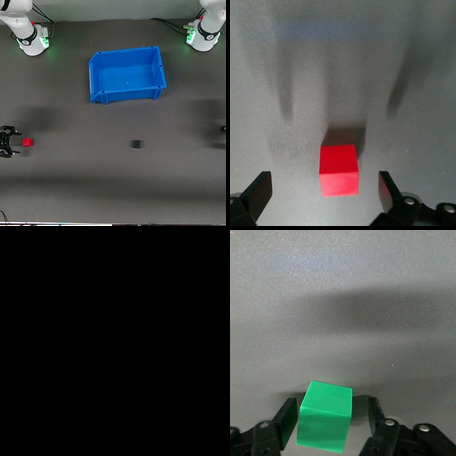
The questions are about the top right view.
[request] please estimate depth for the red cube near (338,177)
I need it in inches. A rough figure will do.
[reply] approximately 6 inches
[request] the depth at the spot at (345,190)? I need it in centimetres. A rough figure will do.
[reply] approximately 17 centimetres
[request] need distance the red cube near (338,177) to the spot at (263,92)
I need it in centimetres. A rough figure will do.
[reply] approximately 10 centimetres
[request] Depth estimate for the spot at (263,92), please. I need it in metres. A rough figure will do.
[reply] approximately 0.15 metres
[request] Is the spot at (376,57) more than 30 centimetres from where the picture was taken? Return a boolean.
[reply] false
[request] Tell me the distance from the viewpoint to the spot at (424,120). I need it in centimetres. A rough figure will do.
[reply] approximately 18 centimetres
